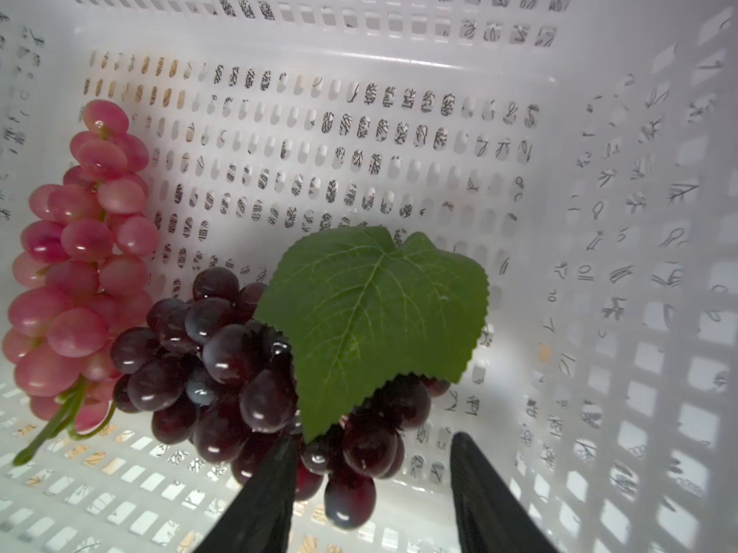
Prompt: Give me the fingertip distance to the white basket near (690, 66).
Response: 5.6 in

Prompt: Give me the fingertip distance to the green leaf near (376, 310).
Response: 1.6 in

